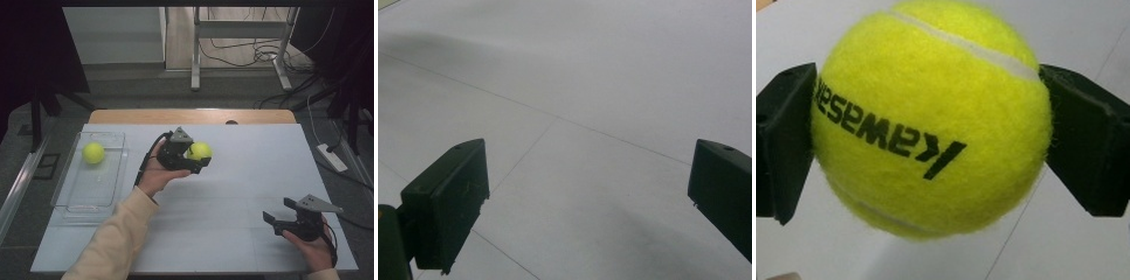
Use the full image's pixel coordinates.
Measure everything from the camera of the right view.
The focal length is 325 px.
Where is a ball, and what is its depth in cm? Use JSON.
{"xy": [932, 115], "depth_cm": 7.8}
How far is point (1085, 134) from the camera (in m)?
0.086
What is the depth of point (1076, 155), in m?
0.089
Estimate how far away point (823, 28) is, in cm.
31.4
